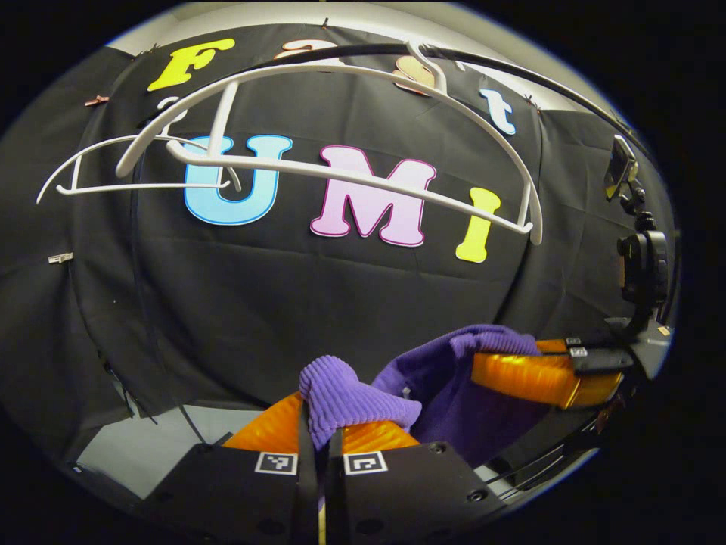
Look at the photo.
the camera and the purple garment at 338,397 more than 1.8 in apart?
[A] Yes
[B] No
[A]
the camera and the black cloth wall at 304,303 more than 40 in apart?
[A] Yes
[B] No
[B]
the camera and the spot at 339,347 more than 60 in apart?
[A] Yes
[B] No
[B]
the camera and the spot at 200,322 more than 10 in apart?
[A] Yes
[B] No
[A]
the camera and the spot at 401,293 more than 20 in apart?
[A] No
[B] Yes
[B]
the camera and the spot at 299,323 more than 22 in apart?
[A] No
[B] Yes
[B]
